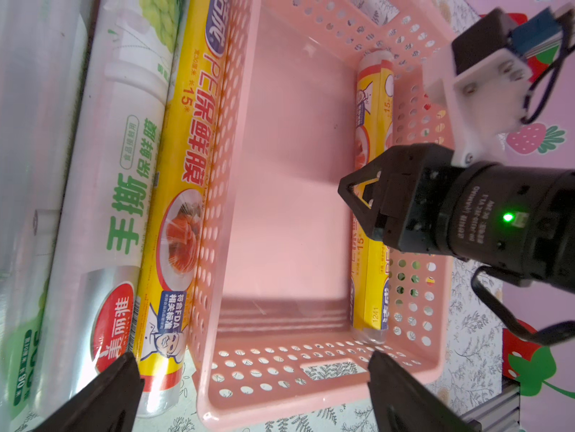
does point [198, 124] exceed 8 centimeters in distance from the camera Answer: yes
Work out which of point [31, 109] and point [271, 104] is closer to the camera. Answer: point [31, 109]
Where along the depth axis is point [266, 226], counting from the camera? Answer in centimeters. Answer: ~24.2 centimeters
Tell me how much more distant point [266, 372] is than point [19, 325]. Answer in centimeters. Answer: ~6.8 centimeters
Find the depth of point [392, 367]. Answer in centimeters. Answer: ~8.5 centimeters
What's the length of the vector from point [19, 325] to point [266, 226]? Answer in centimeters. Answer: ~18.4 centimeters
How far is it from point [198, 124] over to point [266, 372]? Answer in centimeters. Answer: ~18.0 centimeters
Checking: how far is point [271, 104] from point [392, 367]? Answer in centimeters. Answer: ~23.2 centimeters
